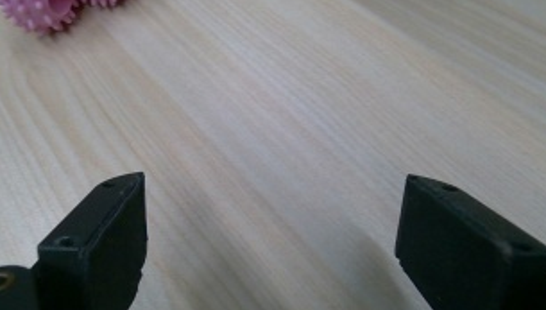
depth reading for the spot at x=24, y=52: 15.9 centimeters
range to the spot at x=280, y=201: 12.8 centimeters
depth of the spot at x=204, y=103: 14.5 centimeters
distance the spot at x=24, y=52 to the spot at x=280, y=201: 12.8 centimeters
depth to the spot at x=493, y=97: 14.4 centimeters
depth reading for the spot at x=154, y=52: 15.6 centimeters
